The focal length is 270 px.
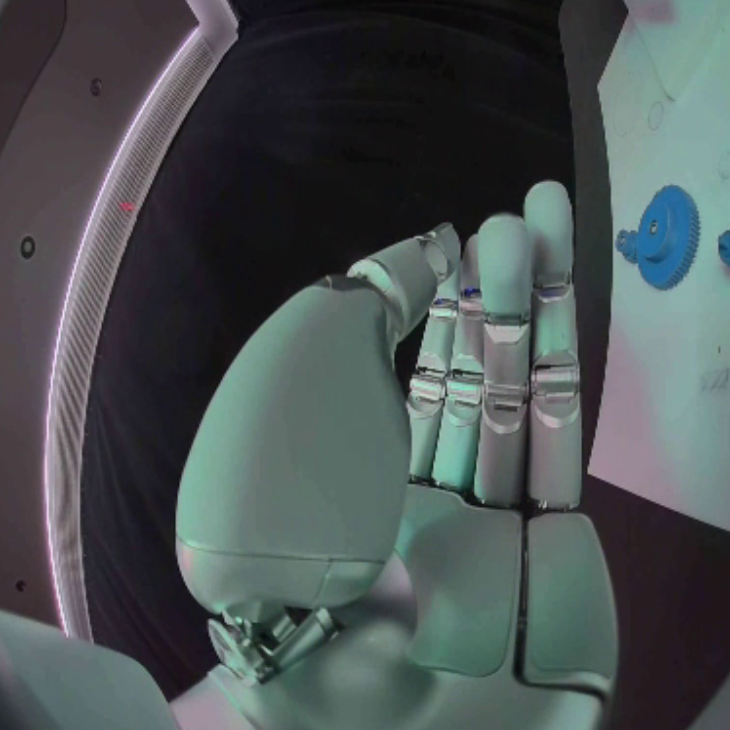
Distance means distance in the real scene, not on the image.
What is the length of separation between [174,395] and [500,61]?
4.873 feet

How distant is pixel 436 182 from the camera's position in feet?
2.156

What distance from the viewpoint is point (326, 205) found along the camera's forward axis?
0.712 m

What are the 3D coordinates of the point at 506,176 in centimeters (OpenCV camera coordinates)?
(40.5, -42.7, 61.6)

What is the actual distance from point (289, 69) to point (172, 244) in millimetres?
760

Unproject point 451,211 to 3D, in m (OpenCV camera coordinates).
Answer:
(0.232, -0.327, 0.641)

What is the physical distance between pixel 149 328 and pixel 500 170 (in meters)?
1.262

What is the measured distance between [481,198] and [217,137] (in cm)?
105.2

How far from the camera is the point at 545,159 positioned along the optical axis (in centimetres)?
59.0

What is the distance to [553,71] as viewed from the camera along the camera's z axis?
0.582 meters

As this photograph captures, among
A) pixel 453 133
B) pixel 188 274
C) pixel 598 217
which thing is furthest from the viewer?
pixel 188 274

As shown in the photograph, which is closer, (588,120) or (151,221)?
(588,120)

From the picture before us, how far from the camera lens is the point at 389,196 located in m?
0.679

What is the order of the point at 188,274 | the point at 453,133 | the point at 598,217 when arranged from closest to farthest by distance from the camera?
the point at 598,217
the point at 453,133
the point at 188,274

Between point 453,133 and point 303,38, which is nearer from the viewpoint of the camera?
point 453,133

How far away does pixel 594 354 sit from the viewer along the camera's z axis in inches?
8.00

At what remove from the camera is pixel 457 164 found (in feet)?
2.128

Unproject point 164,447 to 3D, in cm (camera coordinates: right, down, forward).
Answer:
(-66.1, 23.4, 73.5)

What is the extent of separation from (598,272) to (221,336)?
0.858m

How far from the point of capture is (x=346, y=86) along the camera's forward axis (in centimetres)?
75.1

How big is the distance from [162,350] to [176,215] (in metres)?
0.440

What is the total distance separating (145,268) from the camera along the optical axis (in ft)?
2.793

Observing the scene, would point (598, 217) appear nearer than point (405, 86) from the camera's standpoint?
Yes
